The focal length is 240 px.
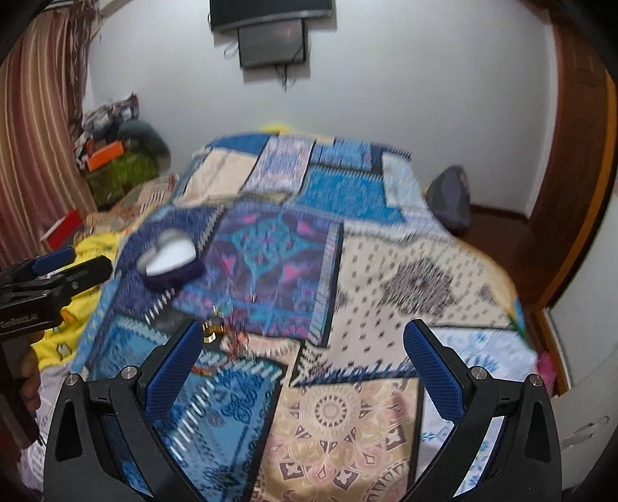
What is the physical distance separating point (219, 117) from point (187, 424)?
1.67m

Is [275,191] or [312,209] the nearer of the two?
[312,209]

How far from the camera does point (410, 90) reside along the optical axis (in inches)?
41.99

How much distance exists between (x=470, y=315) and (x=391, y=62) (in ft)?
4.79

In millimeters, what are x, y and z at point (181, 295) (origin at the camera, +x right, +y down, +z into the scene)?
(-159, 54, 285)

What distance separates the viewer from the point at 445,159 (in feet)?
4.30

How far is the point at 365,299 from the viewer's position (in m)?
0.29

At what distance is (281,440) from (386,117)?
5.108 ft

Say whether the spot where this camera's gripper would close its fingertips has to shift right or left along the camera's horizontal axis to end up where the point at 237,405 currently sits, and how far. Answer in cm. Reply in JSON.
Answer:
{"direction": "left", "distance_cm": 5.9}

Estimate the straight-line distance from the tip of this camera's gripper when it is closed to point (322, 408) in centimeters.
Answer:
11.2

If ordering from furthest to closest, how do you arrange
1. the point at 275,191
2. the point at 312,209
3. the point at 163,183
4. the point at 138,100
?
the point at 138,100 → the point at 163,183 → the point at 275,191 → the point at 312,209

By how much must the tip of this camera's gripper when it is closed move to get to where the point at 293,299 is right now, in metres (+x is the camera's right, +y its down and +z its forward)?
(-0.011, 0.018, 0.166)

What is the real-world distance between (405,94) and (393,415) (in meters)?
1.55

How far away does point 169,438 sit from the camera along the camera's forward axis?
0.460ft

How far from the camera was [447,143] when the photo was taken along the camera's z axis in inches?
48.55

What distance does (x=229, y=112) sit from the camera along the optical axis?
1323 mm

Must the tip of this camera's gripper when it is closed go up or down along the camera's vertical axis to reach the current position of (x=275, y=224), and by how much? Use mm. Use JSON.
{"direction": "up", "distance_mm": 86}

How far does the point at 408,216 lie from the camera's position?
526 millimetres

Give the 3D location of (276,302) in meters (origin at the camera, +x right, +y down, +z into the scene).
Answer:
(-0.031, 0.058, 0.291)

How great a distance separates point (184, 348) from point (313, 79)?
1.51 metres

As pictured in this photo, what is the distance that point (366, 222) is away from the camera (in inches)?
18.20

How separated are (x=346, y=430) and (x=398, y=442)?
0.149 feet

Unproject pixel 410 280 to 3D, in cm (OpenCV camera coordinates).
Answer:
(12.8, 3.0, 25.8)

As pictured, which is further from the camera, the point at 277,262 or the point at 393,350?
the point at 277,262

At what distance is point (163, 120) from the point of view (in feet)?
4.44

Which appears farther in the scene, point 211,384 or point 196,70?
point 196,70

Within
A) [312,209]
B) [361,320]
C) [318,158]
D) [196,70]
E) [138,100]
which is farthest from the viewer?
[138,100]
